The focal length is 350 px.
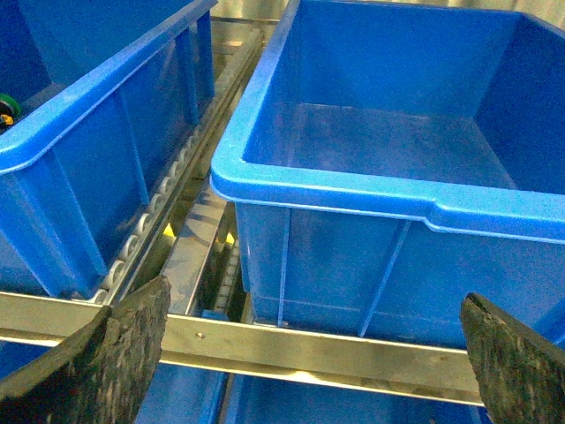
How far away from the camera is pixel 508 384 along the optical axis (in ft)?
0.268

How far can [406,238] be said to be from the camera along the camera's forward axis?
19.8 cm

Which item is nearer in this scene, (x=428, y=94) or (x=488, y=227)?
(x=488, y=227)

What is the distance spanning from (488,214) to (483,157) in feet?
1.393

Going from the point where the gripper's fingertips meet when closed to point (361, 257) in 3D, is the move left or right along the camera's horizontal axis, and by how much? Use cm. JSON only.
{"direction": "right", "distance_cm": 4.2}

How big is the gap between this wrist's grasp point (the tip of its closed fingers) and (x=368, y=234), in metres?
0.109

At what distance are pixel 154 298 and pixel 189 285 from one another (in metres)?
0.238

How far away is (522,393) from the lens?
0.079 m

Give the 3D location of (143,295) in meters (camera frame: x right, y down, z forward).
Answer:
(-0.035, 0.020, 0.090)

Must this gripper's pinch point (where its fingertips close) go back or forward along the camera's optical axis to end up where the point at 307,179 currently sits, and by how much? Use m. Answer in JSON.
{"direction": "forward", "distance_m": 0.078}

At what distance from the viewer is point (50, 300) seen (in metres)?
0.287

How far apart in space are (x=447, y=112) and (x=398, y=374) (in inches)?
19.12

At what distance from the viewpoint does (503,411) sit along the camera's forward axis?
8.5cm

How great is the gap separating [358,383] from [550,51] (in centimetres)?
45.7

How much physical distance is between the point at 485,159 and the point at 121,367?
1.875 feet

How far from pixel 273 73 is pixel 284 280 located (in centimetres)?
18.2

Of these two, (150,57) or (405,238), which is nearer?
(405,238)

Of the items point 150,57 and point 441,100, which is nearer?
point 150,57

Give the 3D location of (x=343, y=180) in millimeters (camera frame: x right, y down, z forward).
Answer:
(32, -18, 179)

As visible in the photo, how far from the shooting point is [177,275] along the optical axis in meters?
0.331

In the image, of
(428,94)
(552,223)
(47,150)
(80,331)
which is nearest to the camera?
(80,331)

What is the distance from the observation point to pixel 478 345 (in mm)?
92

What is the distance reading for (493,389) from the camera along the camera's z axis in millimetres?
88

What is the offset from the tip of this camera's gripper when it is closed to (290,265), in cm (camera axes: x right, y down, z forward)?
(-0.2, 1.2, 13.9)

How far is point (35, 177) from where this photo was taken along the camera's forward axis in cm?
22.0

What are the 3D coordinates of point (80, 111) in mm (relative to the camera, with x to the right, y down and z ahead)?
(-138, -73, 242)

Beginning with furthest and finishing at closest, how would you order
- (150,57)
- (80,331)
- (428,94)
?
1. (428,94)
2. (150,57)
3. (80,331)
